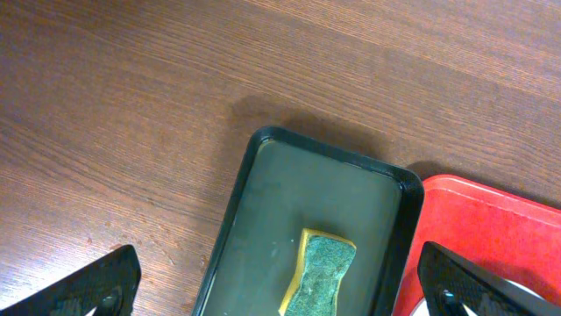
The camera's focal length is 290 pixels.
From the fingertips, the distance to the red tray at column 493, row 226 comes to 34.6 cm.
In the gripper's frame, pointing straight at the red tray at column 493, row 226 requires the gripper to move down.
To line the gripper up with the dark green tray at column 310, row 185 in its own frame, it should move 3.4 cm right and 9.9 cm down.
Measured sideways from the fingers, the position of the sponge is 4.7 cm right.
